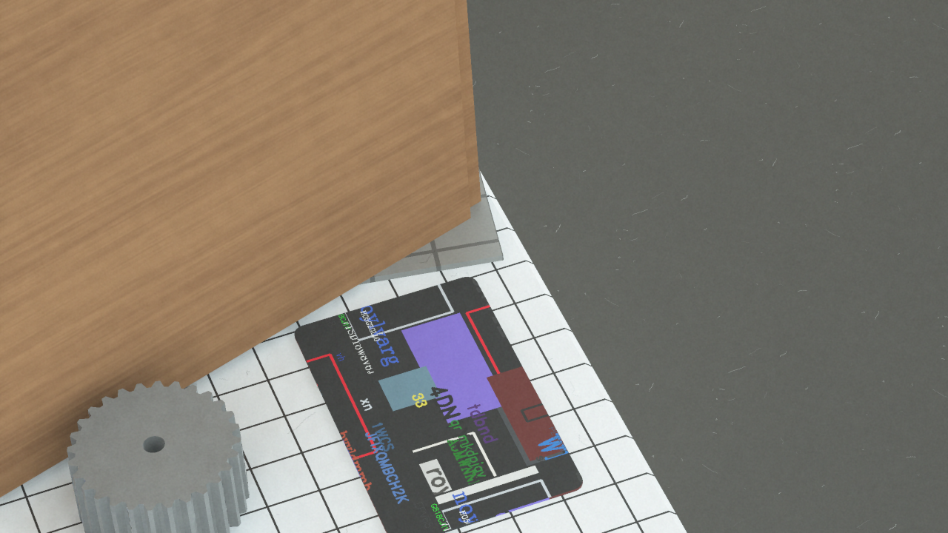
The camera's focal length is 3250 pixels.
- true distance the gear at (158,463) to the card at (436,409): 8.2 centimetres
- the gear at (158,463) distance from lens: 84.1 centimetres
- the card at (436,409) camera distance: 87.8 centimetres
- point (371,40) depth estimate: 85.9 centimetres
- depth order point (783,162) vs point (504,372) - farther: Point (783,162)
- 3D distance between point (504,372) and point (783,162): 143.9 centimetres
- front-most of point (680,392), point (593,495): Point (593,495)
- depth of point (549,98): 236.7 centimetres
